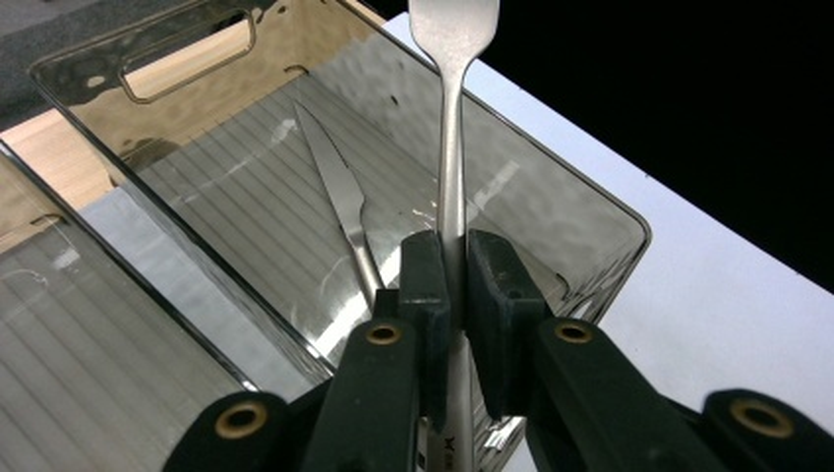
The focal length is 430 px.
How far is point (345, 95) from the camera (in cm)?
30.9
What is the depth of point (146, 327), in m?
0.213
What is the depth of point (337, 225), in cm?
26.4
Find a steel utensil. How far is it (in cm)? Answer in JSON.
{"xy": [343, 187], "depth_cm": 27.5}
